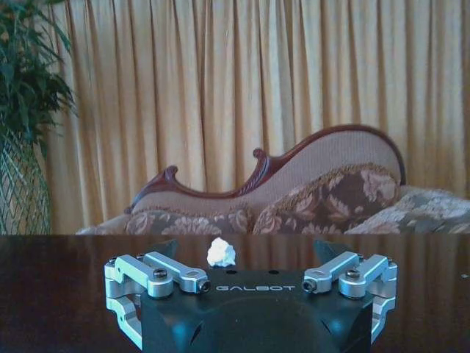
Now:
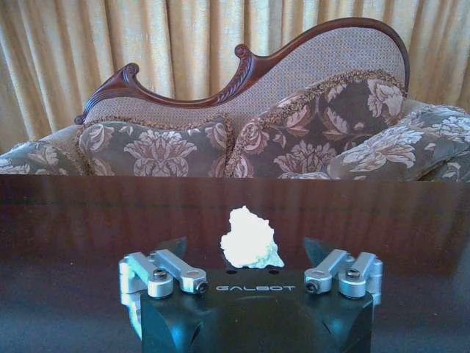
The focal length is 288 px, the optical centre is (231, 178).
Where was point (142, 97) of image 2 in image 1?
[179, 191]
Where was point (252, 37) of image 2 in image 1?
[270, 142]
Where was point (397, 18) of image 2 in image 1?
[391, 121]
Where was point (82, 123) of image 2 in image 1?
[130, 212]
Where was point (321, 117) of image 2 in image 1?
[325, 203]
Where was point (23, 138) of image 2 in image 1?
[80, 226]
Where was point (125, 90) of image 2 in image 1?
[166, 186]
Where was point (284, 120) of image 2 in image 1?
[294, 206]
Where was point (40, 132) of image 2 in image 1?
[94, 222]
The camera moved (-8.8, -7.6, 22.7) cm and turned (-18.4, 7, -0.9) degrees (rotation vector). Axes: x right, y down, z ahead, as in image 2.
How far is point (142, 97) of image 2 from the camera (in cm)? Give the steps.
In image 1: (179, 191)
Lens distortion: small
With the camera's turn undone = (179, 191) rotated by (18.4, -7, 0.9) degrees = (139, 94)
Disparity in x = 139 - 142 = -3 px, too small to triangulate
Depth by eye ≈ 146.3 cm
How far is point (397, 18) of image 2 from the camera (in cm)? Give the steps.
In image 1: (391, 121)
Lens distortion: small
With the camera's turn undone = (391, 121) rotated by (18.4, -7, 0.9) degrees = (365, 24)
Disparity in x = 365 - 397 = -32 px
Pixels from centre = 365 - 231 = 134 px
Depth = (focal length · move right - pixels from centre · move ahead) / disparity = (288 · (-8.8) - 134 · 22.7) / (-32) = (-2534.4 - 3041.8) / (-32) = -5576.2 / (-32) = 174.3 cm
